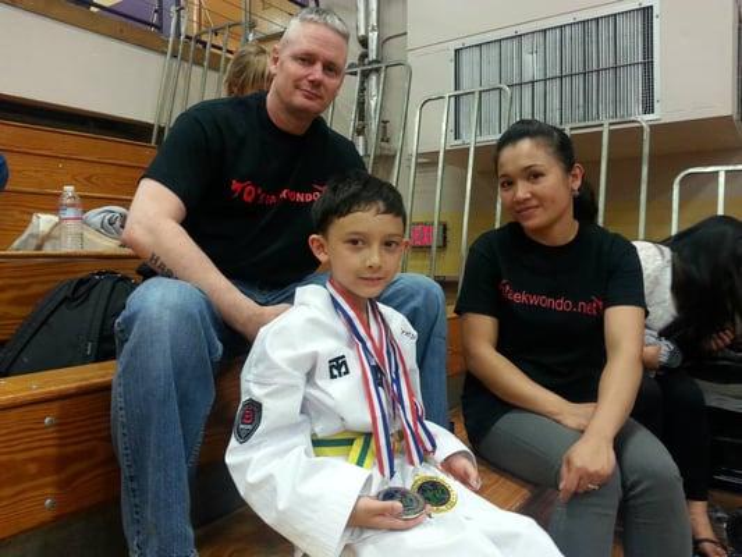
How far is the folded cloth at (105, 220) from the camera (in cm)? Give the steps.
Edge pixels: (82, 218), (126, 218)
Actual size ≈ 15.2 cm
Size in the image = 126 − 82 = 44 px
Focal length ≈ 570 px
Distance = focal length × actual size / size in the image = 570 × 15.2 / 44 = 196.9 cm
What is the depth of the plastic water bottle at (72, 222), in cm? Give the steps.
Edge pixels: (70, 185), (70, 251)
Actual size ≈ 21.0 cm
Size in the image = 251 − 185 = 66 px
Distance = focal length × actual size / size in the image = 570 × 21.0 / 66 = 181.4 cm
